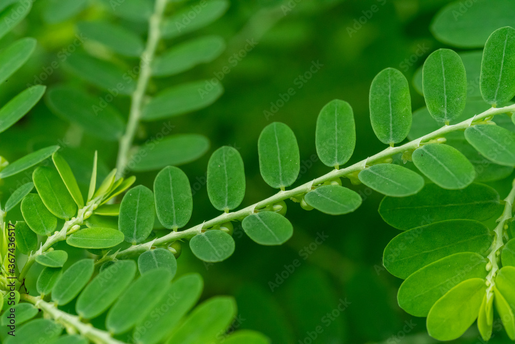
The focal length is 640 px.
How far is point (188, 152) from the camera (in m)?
0.106
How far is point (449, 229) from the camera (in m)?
0.084
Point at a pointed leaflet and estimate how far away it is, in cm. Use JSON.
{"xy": [440, 206], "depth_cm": 8.6}
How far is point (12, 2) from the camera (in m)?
0.102
